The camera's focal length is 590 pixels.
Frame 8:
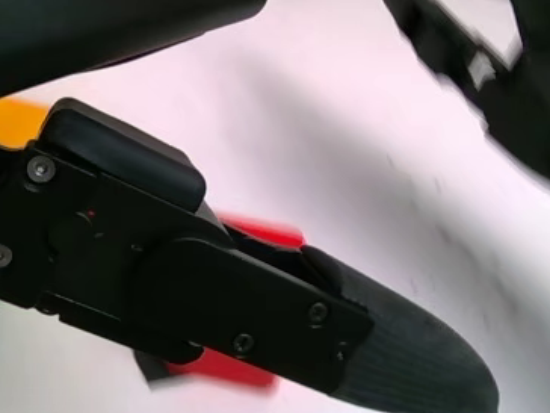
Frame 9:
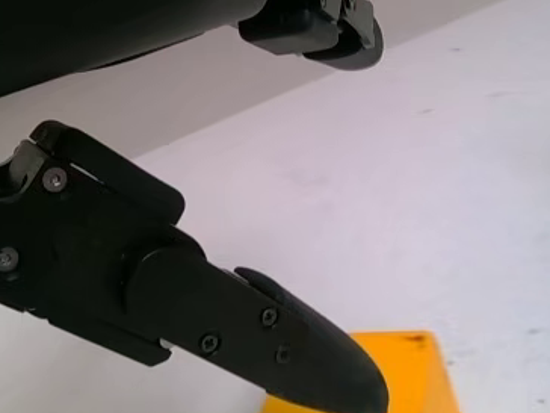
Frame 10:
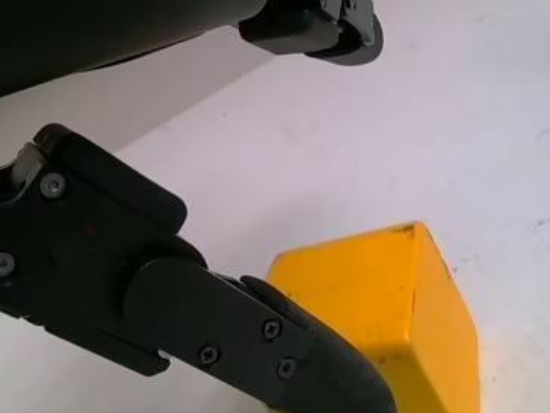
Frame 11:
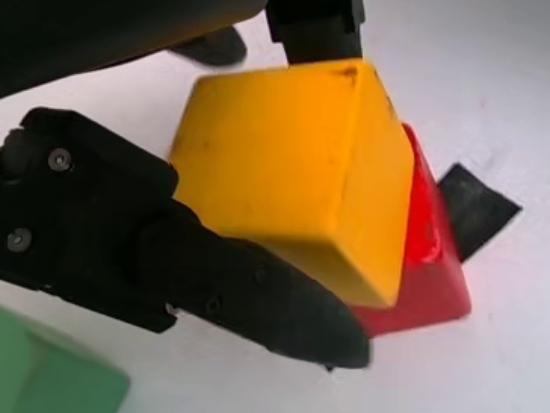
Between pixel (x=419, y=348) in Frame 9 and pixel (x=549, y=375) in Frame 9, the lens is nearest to pixel (x=419, y=348) in Frame 9.
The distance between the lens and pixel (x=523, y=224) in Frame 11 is twenty-two centimetres.
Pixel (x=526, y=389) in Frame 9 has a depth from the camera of twenty-one centimetres.
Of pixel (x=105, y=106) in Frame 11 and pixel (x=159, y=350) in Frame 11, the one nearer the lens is pixel (x=159, y=350) in Frame 11.
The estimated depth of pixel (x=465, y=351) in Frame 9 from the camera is twenty-three centimetres.
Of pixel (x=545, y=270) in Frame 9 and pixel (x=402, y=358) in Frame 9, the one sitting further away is pixel (x=545, y=270) in Frame 9.
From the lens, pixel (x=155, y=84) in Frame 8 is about thirty-nine centimetres away.
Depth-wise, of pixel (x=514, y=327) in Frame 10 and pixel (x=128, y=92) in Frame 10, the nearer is pixel (x=514, y=327) in Frame 10.
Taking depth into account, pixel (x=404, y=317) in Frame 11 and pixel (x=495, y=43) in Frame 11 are twelve centimetres apart.
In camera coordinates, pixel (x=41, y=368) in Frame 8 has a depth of twenty-four centimetres.
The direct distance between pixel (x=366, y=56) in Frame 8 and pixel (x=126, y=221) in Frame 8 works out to forty-three centimetres.
